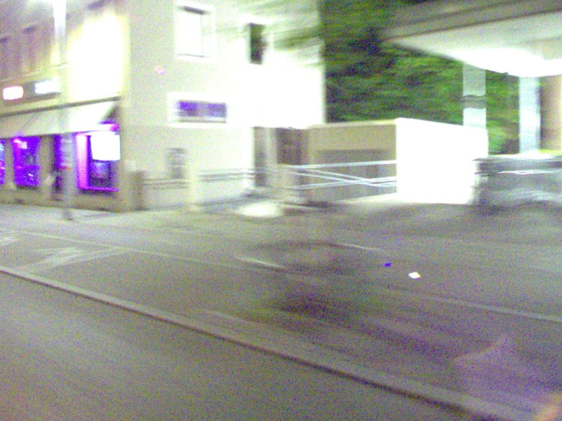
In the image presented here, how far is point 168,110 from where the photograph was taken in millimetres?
15245

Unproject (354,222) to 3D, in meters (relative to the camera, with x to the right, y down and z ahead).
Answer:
(1.43, 0.22, 10.67)

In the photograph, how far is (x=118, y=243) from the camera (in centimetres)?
976

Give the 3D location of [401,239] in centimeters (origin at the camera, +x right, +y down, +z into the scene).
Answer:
(190, 44, 873)

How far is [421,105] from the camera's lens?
23.1m

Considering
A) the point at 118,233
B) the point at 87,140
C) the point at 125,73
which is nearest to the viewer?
the point at 118,233

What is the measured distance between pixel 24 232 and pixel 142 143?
4012mm

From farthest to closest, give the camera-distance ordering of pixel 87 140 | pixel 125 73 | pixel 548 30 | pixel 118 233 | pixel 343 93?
pixel 343 93 → pixel 87 140 → pixel 125 73 → pixel 118 233 → pixel 548 30

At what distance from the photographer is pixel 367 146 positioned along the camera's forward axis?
16.5m

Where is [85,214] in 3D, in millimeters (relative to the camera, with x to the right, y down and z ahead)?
(-5441, 96, 15095)

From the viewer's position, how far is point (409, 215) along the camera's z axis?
1100cm

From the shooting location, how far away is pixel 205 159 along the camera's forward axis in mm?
16441

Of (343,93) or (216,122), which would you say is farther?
(343,93)

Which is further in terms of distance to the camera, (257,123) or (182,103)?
(257,123)

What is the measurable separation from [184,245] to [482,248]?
4.70m

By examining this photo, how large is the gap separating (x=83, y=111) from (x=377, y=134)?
866cm

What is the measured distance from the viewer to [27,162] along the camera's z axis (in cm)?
1865

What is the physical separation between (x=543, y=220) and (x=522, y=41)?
133 inches

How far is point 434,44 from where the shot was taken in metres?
10.3

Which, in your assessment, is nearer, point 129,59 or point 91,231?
point 91,231

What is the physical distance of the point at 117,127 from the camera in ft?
47.9

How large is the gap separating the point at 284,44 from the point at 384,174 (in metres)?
11.6

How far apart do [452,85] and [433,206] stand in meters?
9.15
